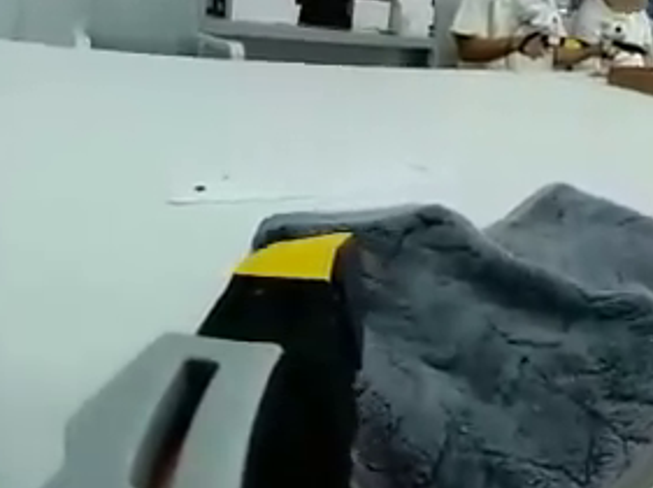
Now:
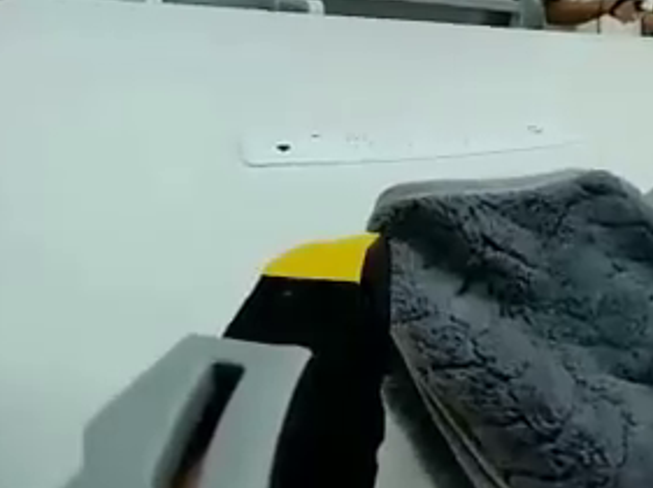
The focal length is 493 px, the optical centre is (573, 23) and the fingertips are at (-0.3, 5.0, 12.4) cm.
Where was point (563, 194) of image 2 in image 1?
[401, 223]
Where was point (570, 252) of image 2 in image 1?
[405, 271]
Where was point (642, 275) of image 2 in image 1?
[461, 290]
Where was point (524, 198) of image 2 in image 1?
[369, 227]
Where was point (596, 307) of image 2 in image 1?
[421, 314]
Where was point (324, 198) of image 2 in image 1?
[235, 231]
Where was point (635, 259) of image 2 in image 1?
[457, 277]
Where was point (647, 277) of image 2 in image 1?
[465, 292]
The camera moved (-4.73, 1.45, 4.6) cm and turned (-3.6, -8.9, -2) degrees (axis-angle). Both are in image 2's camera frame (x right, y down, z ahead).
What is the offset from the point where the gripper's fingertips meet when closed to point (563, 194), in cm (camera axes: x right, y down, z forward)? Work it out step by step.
In image 1: (401, 223)
Lens distortion: too large to triangulate
Depth by eye ≈ 18.5 cm
Right of the camera ≈ -0.4 cm
Down from the camera ≈ 6.7 cm
From the fingertips = (right, down, depth) - fingertips = (-0.4, 6.7, 18.5) - (-0.3, 5.0, 12.4) = (-0.1, 1.7, 6.1) cm
Between the fingers? no
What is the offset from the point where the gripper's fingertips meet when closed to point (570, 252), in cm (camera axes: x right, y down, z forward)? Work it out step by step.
In image 1: (405, 271)
Lens distortion: too large to triangulate
Depth by eye ≈ 16.8 cm
Right of the camera ≈ -0.1 cm
Down from the camera ≈ 8.4 cm
From the fingertips = (right, down, depth) - fingertips = (-0.1, 8.4, 16.8) - (-0.3, 5.0, 12.4) = (0.2, 3.4, 4.4) cm
Between the fingers? no
